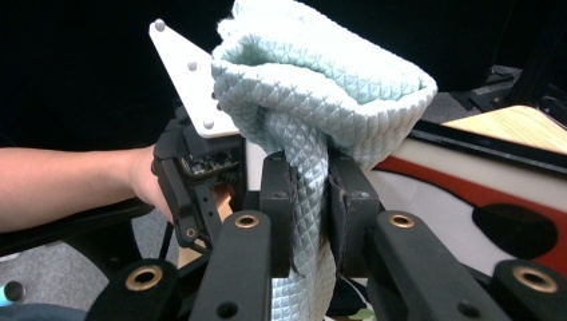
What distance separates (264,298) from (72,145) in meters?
1.489

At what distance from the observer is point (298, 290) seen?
0.091 metres

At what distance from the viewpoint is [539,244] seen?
0.081 metres

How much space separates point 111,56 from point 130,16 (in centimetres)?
16.9

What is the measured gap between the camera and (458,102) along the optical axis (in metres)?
1.425

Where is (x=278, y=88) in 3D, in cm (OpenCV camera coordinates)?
(-0.1, -1.9, 7.6)

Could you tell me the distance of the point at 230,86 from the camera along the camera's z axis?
0.264 feet

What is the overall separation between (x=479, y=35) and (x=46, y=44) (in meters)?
1.513

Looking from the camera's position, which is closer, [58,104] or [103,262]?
[103,262]

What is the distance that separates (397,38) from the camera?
1.044m

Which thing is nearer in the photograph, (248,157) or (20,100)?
(248,157)

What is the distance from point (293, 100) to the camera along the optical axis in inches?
3.03

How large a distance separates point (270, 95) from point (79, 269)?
4.686ft

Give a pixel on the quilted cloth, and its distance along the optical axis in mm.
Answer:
(314, 94), 75 mm

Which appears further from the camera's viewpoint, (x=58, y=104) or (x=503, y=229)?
(x=58, y=104)

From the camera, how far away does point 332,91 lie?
0.076 metres

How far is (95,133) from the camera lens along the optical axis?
1216 mm

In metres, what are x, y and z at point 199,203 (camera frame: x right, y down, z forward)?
(-0.052, 0.028, 0.184)
